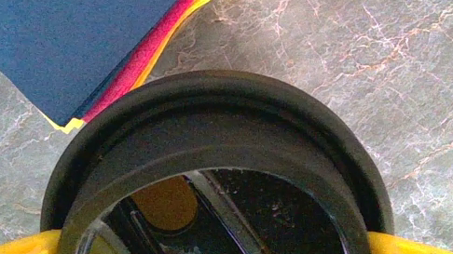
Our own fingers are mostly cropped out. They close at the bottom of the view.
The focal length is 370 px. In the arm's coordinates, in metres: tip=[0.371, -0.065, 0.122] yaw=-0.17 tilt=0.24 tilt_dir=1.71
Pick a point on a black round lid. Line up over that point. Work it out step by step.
Black round lid: at (217, 198)
Spot straight below the gripper: (217, 249)
Error right in the image ≈ 0.001 m
Error up in the image ≈ 0.019 m
Image right, in the arm's axes = (cos(yaw), sin(yaw)) = (cos(-0.17), sin(-0.17)) = (0.986, -0.169)
Image up, in the arm's axes = (-sin(yaw), cos(yaw)) = (0.169, 0.986)
Move = error right × image right + error up × image up = 0.001 × (0.986, -0.169) + 0.019 × (0.169, 0.986) = (0.004, 0.019) m
Target = tip + move = (0.371, -0.065) + (0.004, 0.019) = (0.375, -0.046) m
Distance to move = √(0.004² + 0.019²) = 0.019 m
Lined up before the move (within 0.02 m)? 0.019 < 0.02, so yes
